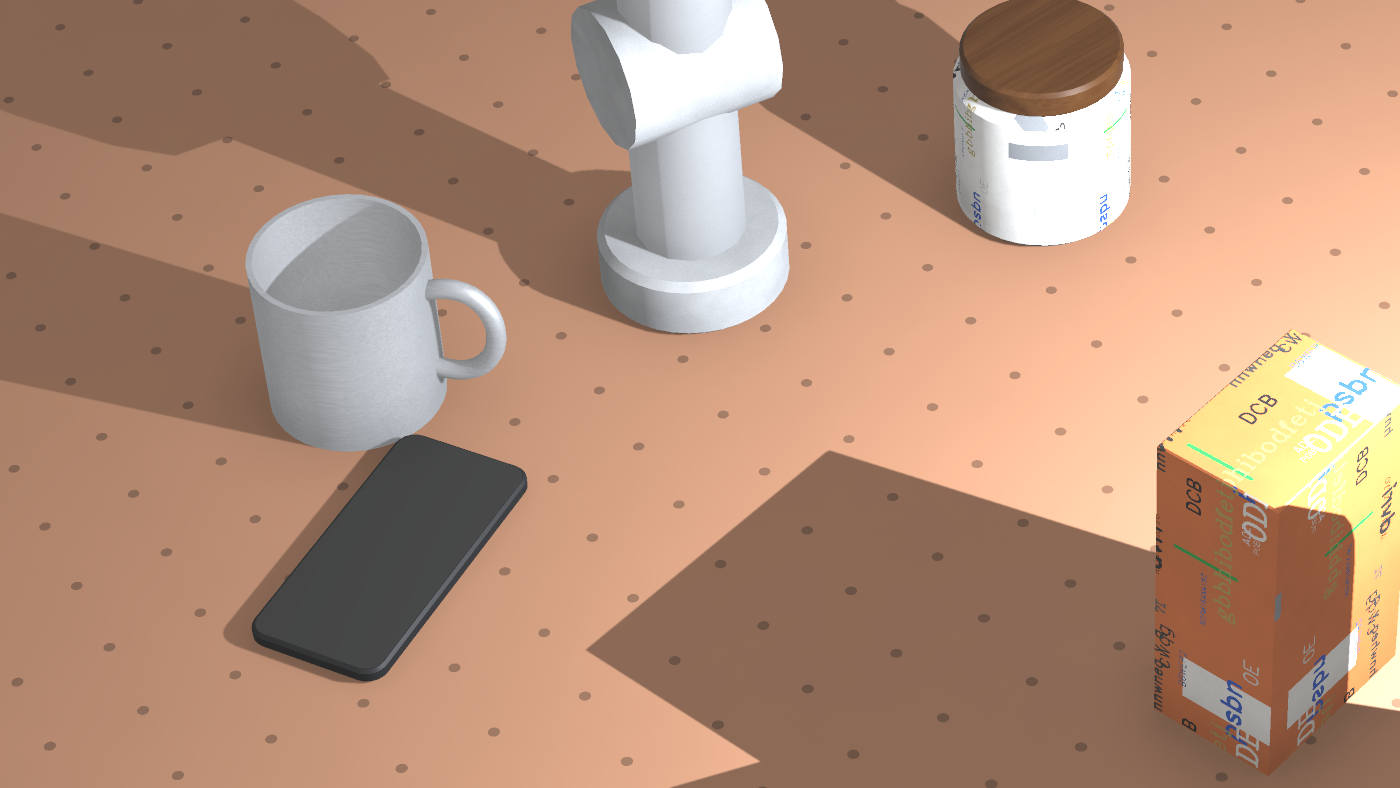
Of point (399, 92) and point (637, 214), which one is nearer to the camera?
point (637, 214)

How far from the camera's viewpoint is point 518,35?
236.9 centimetres

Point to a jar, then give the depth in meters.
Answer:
(1042, 121), 2.155 meters

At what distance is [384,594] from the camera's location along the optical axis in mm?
2052

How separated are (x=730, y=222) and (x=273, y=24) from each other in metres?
0.36

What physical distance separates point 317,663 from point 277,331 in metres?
0.17

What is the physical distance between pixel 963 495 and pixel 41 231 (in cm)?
52.7

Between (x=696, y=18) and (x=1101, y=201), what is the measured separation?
0.849 ft

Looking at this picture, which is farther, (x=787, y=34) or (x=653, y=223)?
(x=787, y=34)

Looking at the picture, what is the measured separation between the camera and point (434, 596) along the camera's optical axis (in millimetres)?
2049

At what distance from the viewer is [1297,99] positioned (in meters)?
2.29

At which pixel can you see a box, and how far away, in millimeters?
(1277, 550), 1844 millimeters

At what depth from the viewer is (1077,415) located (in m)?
2.12

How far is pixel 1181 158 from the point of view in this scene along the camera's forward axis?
2.26m

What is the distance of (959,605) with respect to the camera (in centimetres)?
203.4

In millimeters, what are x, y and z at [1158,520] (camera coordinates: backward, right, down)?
(-1893, 201, 55)

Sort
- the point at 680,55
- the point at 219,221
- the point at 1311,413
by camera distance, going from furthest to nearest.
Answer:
the point at 219,221 > the point at 680,55 > the point at 1311,413

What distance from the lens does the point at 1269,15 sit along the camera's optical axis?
2340 mm

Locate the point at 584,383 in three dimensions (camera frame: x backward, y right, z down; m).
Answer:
(-2.162, -0.058, -0.005)
